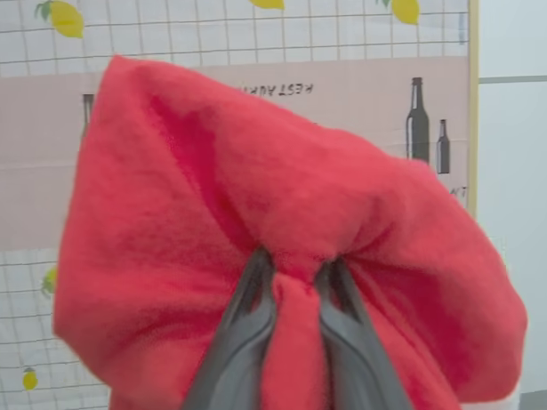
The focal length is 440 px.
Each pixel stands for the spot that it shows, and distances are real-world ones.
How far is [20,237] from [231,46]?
51.0 cm

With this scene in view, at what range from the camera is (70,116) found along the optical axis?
756 mm

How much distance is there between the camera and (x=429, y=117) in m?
0.82

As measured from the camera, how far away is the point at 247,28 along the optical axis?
77.1 centimetres

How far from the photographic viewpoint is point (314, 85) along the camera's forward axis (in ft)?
2.61

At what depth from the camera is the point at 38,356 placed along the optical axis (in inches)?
31.89

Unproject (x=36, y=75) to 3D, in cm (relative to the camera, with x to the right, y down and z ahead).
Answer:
(-40.3, -22.0, 74.0)

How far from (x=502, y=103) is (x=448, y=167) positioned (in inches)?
11.70

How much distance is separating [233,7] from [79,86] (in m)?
0.30

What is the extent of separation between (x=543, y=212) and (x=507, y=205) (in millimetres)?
99

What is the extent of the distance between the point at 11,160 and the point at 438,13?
0.81m

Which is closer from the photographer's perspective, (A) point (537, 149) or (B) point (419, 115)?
(B) point (419, 115)

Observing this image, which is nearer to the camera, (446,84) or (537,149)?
(446,84)

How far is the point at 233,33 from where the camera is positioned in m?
0.77

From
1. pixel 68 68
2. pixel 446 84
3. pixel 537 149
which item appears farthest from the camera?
pixel 537 149

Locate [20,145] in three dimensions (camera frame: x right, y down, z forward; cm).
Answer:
(-43.9, -10.4, 75.4)

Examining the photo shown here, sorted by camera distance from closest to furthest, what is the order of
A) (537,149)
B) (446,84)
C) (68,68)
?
(68,68), (446,84), (537,149)

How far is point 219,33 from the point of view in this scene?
2.515 feet

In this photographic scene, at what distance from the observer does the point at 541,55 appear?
1009 mm

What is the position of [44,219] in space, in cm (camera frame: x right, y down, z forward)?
(-41.2, 2.5, 77.6)

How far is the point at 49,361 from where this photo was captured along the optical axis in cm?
81.3

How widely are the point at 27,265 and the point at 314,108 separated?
0.60 metres
